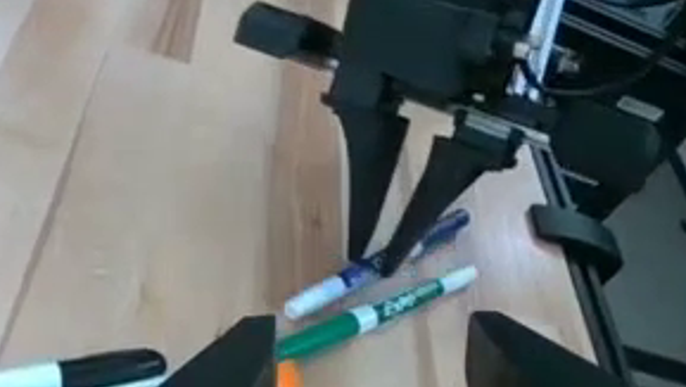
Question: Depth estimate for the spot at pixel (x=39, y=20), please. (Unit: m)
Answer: 0.393 m

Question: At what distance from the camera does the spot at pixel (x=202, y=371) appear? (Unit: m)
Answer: 0.083 m

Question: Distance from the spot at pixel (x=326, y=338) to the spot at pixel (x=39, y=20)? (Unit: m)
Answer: 0.225 m

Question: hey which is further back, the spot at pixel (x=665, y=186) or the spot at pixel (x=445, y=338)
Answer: The spot at pixel (x=665, y=186)

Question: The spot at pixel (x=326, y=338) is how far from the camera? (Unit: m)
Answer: 0.318 m

